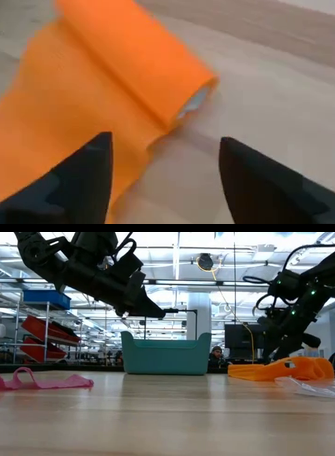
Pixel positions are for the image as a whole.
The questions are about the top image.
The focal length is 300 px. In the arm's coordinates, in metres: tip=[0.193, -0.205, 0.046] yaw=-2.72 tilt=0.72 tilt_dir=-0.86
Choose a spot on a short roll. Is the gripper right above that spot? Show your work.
Short roll: at (134, 43)
Spot straight below the gripper: (185, 162)
Error right in the picture ≈ -0.021 m
Error up in the picture ≈ 0.056 m
Picture right, in the arm's axes = (cos(yaw), sin(yaw)) = (cos(-2.72), sin(-2.72)) = (-0.912, -0.409)
Picture up, in the arm's axes = (-sin(yaw), cos(yaw)) = (0.409, -0.912)
Move = error right * picture right + error up * picture up = -0.021 * (-0.912, -0.409) + 0.056 * (0.409, -0.912) = (0.042, -0.042) m
New position = tip + move = (0.193, -0.205) + (0.042, -0.042) = (0.235, -0.247) m
Distance to move = sqrt(0.042^2 + (-0.042)^2) = 0.059 m
Lined up (within 0.02 m)? 0.059 >= 0.02, so no
